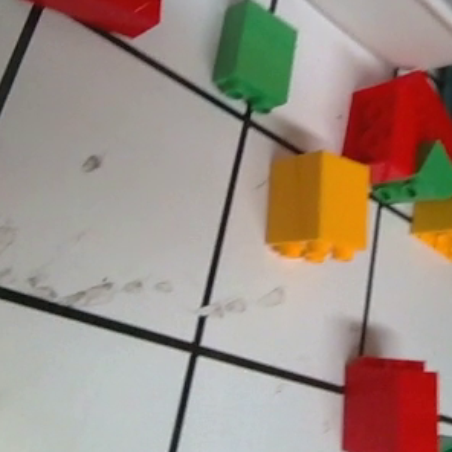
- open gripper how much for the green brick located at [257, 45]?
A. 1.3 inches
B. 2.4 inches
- A
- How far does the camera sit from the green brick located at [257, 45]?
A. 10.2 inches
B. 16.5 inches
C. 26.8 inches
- A
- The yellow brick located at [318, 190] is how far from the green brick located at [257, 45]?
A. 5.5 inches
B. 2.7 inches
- B
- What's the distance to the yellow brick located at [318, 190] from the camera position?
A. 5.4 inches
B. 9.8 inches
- B
